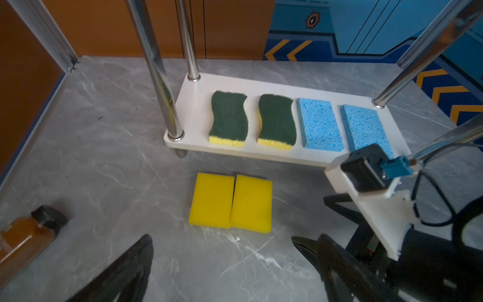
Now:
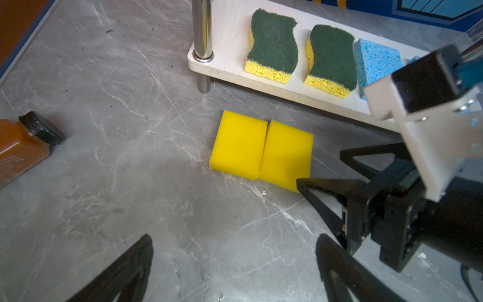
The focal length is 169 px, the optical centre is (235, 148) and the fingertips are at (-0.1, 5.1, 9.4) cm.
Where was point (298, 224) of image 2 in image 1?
[268, 262]
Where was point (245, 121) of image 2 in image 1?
[216, 179]
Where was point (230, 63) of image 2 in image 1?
[198, 137]
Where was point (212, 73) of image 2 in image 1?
[185, 147]
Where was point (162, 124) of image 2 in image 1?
[148, 192]
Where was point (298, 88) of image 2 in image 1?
[253, 148]
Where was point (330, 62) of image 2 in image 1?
[273, 126]
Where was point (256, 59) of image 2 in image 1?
[216, 135]
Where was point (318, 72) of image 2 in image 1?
[265, 136]
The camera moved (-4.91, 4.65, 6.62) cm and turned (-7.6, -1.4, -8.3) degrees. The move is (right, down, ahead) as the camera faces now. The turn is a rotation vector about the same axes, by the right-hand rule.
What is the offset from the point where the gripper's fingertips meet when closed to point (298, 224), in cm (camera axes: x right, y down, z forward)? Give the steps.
In image 1: (268, 262)
Lens distortion: small
With the camera's turn undone = (268, 262) rotated by (7.6, 1.4, 8.3) degrees = (256, 236)
Disparity in x = 256 − 298 = -42 px
Pixels from centre = 256 − 235 = 21 px
Depth = (focal length × move right − pixels from centre × move ahead) ÷ disparity = (169 × (-4.91) − 21 × 6.62) ÷ (-42) = (-829.79 − 139.02) ÷ (-42) = -968.81 ÷ (-42) = 23.1 cm
Right of the camera ≈ 8.5 cm
Down from the camera ≈ 9.7 cm
Offset = (right, down, depth) − fingertips = (8.5, 9.7, 23.1) − (-0.1, 5.1, 9.4) = (8.6, 4.6, 13.7) cm
Between the fingers? no
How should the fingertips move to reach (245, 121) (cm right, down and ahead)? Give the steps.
In image 1: (216, 179)
Lens distortion: small, but non-square pixels can throw off triangulation
Estimated depth ≈ 26.1 cm
Right of the camera ≈ 1.5 cm
Down from the camera ≈ -3.9 cm
Offset = (right, down, depth) − fingertips = (1.5, -3.9, 26.1) − (-0.1, 5.1, 9.4) = (1.6, -9.0, 16.7) cm
Between the fingers? no
